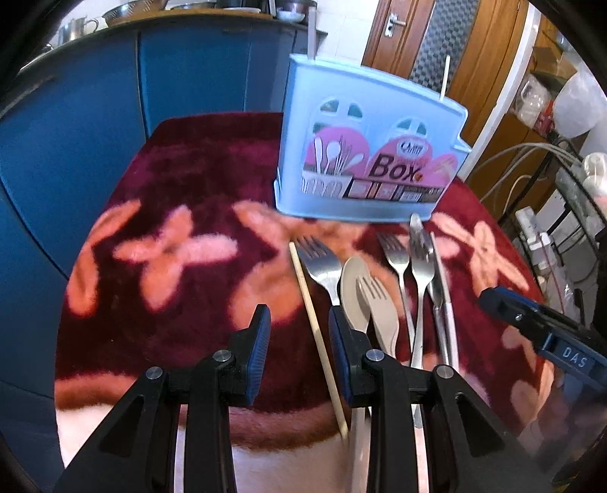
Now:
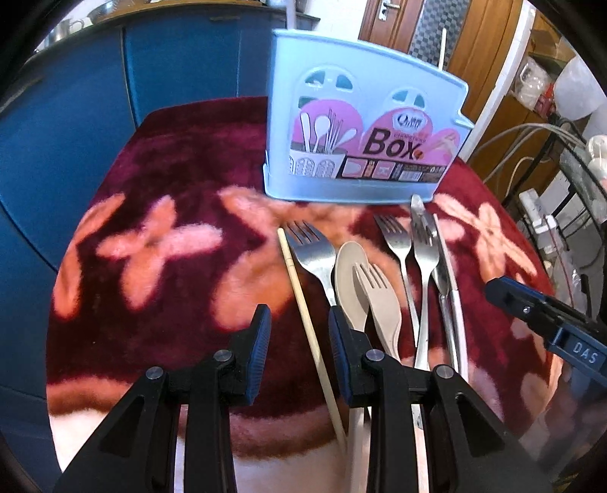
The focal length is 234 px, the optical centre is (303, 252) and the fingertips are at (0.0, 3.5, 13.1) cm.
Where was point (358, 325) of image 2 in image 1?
[359, 328]
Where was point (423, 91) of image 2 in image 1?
[425, 120]
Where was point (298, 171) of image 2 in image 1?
[308, 190]
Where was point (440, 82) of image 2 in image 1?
[441, 112]
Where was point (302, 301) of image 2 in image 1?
[311, 309]
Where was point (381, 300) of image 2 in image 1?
[381, 309]
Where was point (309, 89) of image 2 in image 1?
[323, 117]
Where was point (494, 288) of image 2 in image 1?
[488, 298]
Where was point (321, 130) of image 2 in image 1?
[332, 154]
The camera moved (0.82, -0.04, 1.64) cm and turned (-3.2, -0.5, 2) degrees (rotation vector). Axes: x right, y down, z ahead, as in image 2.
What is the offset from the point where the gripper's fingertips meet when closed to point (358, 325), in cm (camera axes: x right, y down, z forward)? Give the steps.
Same point in image 1: (359, 328)
Lens distortion: too large to triangulate
Depth by eye ≈ 12.7 cm
Right of the camera ≈ 3.2 cm
Down from the camera ≈ 4.2 cm
Offset = (right, down, depth) - fingertips = (3.2, 4.2, 12.7) - (0.0, 3.5, 13.1) = (3.2, 0.7, -0.4) cm
Would the fingertips close on that exact spot? maybe
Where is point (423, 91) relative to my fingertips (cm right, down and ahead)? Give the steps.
Same point in image 1: (425, 120)
Lens distortion: too large to triangulate
Depth by eye ≈ 11.8 cm
Right of the camera ≈ 8.5 cm
Down from the camera ≈ -11.3 cm
Offset = (right, down, depth) - fingertips = (8.5, -11.3, 11.8) - (0.0, 3.5, 13.1) = (8.5, -14.8, -1.3) cm
Would the fingertips close on that exact spot? no
